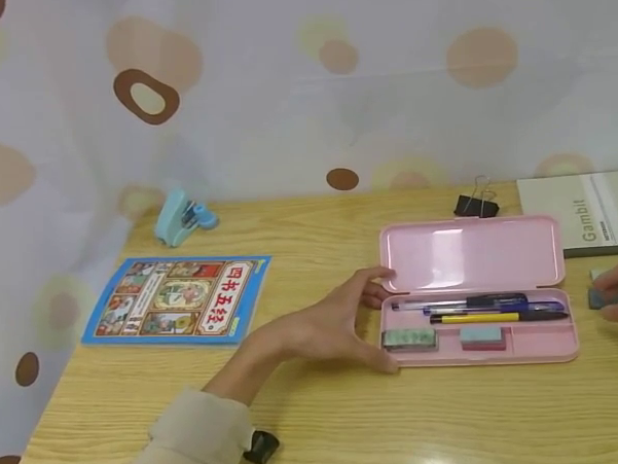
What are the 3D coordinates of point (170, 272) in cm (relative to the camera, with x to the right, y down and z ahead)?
(-17.3, 5.9, 68.6)

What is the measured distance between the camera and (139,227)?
0.792m

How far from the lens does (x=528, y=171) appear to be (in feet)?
2.089

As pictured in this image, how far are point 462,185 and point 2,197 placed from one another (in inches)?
20.60

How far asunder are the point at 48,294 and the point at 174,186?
21.5 cm

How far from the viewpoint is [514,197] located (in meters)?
0.629

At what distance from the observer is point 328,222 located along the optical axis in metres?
0.700

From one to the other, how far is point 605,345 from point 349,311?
261mm

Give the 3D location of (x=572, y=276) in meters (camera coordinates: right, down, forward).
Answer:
(0.296, 0.055, 0.533)

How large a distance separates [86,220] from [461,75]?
1.626 ft

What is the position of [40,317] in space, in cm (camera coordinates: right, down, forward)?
(-31.8, 11.7, 66.7)

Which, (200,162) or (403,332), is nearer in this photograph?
(403,332)

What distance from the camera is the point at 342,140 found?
0.650 m

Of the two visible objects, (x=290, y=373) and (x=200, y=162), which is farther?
(x=200, y=162)

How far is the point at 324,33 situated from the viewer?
1.777 feet

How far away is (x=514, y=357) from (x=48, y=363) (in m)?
0.559

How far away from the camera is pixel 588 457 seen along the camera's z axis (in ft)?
1.293

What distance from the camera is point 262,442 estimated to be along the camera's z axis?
0.456m

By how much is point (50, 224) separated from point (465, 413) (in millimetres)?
524

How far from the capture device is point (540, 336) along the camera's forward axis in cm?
48.1
